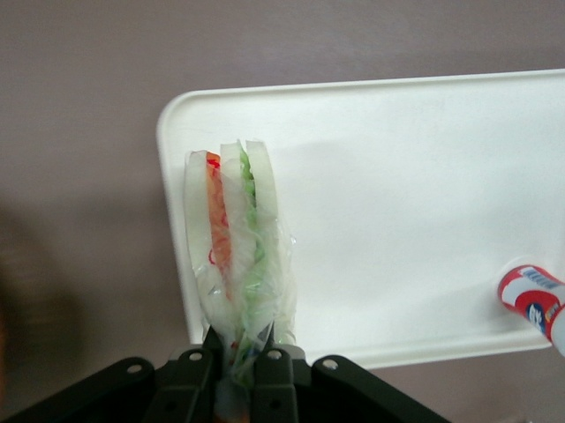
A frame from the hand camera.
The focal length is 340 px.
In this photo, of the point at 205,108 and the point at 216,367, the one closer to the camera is the point at 216,367.
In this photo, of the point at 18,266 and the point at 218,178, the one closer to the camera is the point at 218,178.
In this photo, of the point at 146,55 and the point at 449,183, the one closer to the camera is the point at 146,55.
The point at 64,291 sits three hundred two millimetres from the camera.
